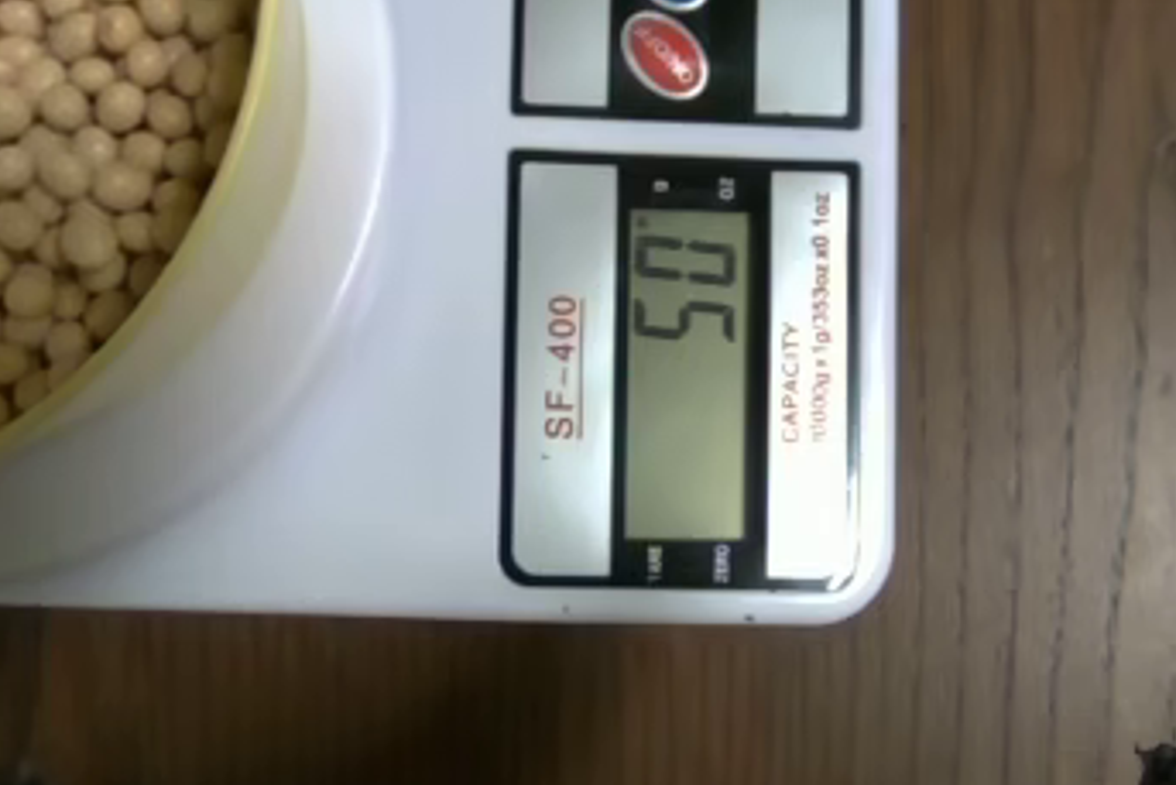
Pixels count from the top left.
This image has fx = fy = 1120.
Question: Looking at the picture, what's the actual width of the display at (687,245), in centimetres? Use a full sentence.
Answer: Width-wise, the display at (687,245) comes in at 1.8 centimetres.

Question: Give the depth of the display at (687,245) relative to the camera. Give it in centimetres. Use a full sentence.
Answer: The camera is separated from the display at (687,245) by 17.7 centimetres.

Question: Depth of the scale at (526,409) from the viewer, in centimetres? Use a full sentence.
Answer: The scale at (526,409) lies at roughly 17.4 centimetres from the camera.

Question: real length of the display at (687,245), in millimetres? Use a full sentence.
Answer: The real-world length of the display at (687,245) comes to approximately 51 millimetres.

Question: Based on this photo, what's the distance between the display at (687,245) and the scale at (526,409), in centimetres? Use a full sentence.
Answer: From the display at (687,245) to the scale at (526,409) it is 3.6 centimetres.

